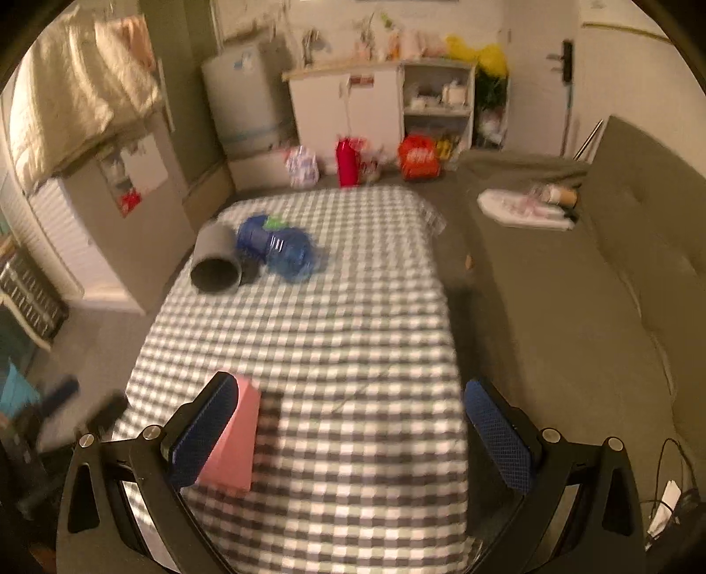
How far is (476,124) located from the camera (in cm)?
157.5

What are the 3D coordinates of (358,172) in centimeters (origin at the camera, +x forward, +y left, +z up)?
(151.8, -2.7, 74.6)

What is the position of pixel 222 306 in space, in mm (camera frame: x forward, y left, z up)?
(334, 175, -13)

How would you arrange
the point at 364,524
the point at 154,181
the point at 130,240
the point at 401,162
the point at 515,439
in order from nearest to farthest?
the point at 515,439 < the point at 364,524 < the point at 130,240 < the point at 154,181 < the point at 401,162

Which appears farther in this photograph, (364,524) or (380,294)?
(380,294)

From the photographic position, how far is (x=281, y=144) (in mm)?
1601

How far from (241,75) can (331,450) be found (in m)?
1.930

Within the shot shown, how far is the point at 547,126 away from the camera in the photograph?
99.5cm

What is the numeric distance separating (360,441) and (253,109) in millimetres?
1896

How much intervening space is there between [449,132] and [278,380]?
205.1 centimetres

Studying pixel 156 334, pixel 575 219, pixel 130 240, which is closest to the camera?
pixel 156 334

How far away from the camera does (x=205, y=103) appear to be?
1.334 m

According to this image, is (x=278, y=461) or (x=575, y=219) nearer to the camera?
(x=278, y=461)

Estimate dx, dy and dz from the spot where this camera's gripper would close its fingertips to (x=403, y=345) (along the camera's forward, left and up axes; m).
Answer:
(0.139, -0.049, -0.012)

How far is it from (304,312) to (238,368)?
0.099 meters

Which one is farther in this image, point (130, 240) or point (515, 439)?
point (130, 240)

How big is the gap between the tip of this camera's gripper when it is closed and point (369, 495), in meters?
0.132

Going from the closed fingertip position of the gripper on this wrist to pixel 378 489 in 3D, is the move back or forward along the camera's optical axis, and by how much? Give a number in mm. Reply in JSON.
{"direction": "forward", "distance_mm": 50}

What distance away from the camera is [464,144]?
5.461ft

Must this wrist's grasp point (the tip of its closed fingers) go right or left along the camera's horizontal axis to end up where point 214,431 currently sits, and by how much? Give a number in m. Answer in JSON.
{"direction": "left", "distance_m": 0.050}

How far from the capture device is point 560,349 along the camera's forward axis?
0.437 meters

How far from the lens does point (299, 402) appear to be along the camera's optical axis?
0.240m

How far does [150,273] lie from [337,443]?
4.467 ft

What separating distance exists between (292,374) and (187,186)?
5.410 ft

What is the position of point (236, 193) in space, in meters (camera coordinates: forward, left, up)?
(1.831, 0.888, 0.784)

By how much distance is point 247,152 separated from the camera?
5.350ft

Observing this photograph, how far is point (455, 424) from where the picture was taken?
0.207 meters
